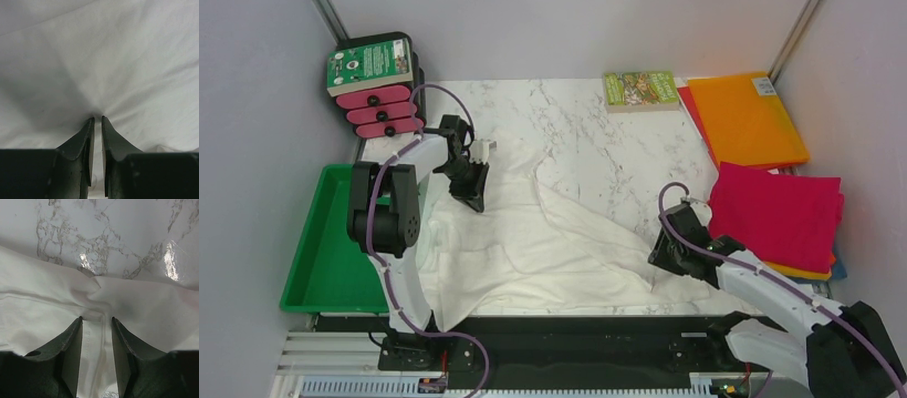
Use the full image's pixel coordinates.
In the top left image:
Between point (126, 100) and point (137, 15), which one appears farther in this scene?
point (126, 100)

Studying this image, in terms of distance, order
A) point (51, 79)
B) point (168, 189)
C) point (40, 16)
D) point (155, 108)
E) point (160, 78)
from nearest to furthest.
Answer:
1. point (168, 189)
2. point (40, 16)
3. point (51, 79)
4. point (160, 78)
5. point (155, 108)

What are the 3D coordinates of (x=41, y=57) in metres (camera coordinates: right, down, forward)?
(-0.036, -0.026, 0.102)

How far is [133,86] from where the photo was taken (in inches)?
5.42

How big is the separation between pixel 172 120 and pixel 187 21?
0.110 m

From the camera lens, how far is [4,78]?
0.104m

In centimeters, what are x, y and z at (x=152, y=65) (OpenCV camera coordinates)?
(4.2, -2.7, 12.9)

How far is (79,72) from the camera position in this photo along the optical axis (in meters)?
0.115

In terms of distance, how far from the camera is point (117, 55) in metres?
0.115

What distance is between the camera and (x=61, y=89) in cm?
12.0

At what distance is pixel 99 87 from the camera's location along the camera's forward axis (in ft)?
0.423

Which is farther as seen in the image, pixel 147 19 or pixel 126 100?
pixel 126 100

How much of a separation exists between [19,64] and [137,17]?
80mm

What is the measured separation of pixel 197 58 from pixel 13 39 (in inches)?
5.53

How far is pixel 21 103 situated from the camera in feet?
0.388

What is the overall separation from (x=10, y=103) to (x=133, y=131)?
124 millimetres

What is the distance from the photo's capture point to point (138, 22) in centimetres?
10.4
